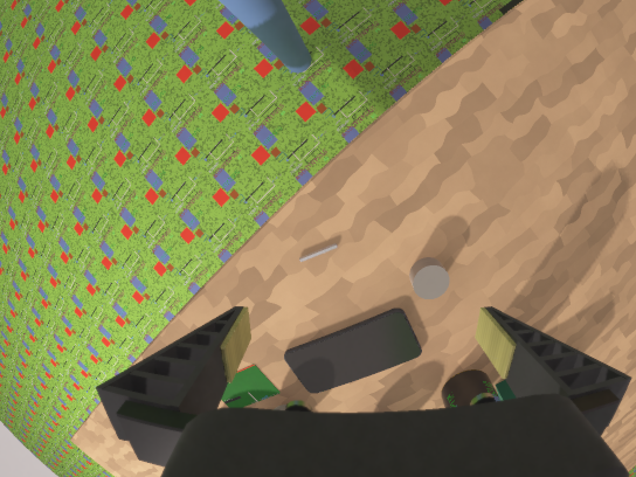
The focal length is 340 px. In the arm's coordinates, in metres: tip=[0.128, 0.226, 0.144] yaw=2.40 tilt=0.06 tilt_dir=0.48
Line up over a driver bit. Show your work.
Driver bit: at (318, 253)
Going straight down, the gripper lands at: (356, 205)
Offset right in the picture ≈ -0.035 m
Offset up in the picture ≈ -0.047 m
Picture right, in the arm's axes = (cos(yaw), sin(yaw)) = (cos(2.40), sin(2.40)) = (-0.737, 0.675)
Picture up, in the arm's axes = (-sin(yaw), cos(yaw)) = (-0.675, -0.737)
Move = offset right × picture right + offset up × picture up = -0.035 × (-0.737, 0.675) + (-0.047) × (-0.675, -0.737) = (0.058, 0.011) m
New position = tip + move = (0.128, 0.226) + (0.058, 0.011) = (0.186, 0.237) m
Distance to move = √(0.058² + 0.011²) = 0.059 m
Already lined up (within 0.02 m)? 0.059 ≥ 0.02, so no
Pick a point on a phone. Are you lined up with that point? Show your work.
Phone: at (354, 352)
Going straight down, the gripper lands at: (356, 205)
Offset right in the picture ≈ 0.003 m
Offset up in the picture ≈ -0.163 m
Picture right, in the arm's axes = (cos(yaw), sin(yaw)) = (cos(2.40), sin(2.40)) = (-0.737, 0.675)
Picture up, in the arm's axes = (-sin(yaw), cos(yaw)) = (-0.675, -0.737)
Move = offset right × picture right + offset up × picture up = 0.003 × (-0.737, 0.675) + (-0.163) × (-0.675, -0.737) = (0.108, 0.122) m
New position = tip + move = (0.128, 0.226) + (0.108, 0.122) = (0.236, 0.348) m
Distance to move = √(0.108² + 0.122²) = 0.163 m
Lined up (within 0.02 m)? 0.163 ≥ 0.02, so no
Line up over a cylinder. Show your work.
Cylinder: at (429, 278)
Going straight down, the gripper lands at: (356, 205)
Offset right in the picture ≈ 0.072 m
Offset up in the picture ≈ -0.065 m
Picture right, in the arm's axes = (cos(yaw), sin(yaw)) = (cos(2.40), sin(2.40)) = (-0.737, 0.675)
Picture up, in the arm's axes = (-sin(yaw), cos(yaw)) = (-0.675, -0.737)
Move = offset right × picture right + offset up × picture up = 0.072 × (-0.737, 0.675) + (-0.065) × (-0.675, -0.737) = (-0.009, 0.097) m
New position = tip + move = (0.128, 0.226) + (-0.009, 0.097) = (0.119, 0.323) m
Distance to move = √((-0.009)² + 0.097²) = 0.097 m
Already lined up (within 0.02 m)? 0.097 ≥ 0.02, so no
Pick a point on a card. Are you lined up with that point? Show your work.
Card: at (248, 388)
Going straight down, the gripper lands at: (356, 205)
Offset right in the picture ≈ -0.129 m
Offset up in the picture ≈ -0.238 m
Picture right, in the arm's axes = (cos(yaw), sin(yaw)) = (cos(2.40), sin(2.40)) = (-0.737, 0.675)
Picture up, in the arm's axes = (-sin(yaw), cos(yaw)) = (-0.675, -0.737)
Move = offset right × picture right + offset up × picture up = -0.129 × (-0.737, 0.675) + (-0.238) × (-0.675, -0.737) = (0.256, 0.088) m
New position = tip + move = (0.128, 0.226) + (0.256, 0.088) = (0.384, 0.314) m
Distance to move = √(0.256² + 0.088²) = 0.271 m
Lined up (within 0.02 m)? 0.271 ≥ 0.02, so no
